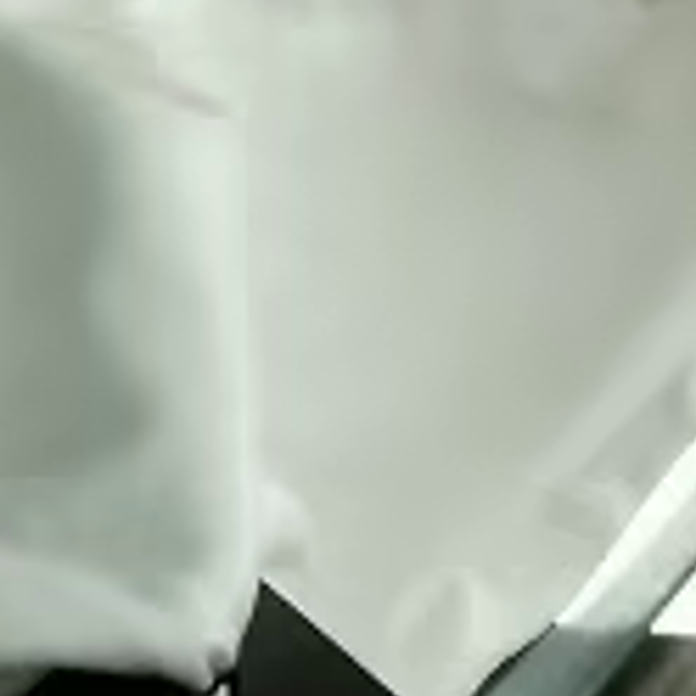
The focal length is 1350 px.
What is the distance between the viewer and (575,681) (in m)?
0.586

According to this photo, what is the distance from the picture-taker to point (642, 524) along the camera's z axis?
62.4cm

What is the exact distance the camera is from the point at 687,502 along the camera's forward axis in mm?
653

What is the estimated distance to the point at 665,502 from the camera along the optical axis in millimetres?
636

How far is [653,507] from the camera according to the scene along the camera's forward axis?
2.069 feet

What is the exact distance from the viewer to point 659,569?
2.084 ft
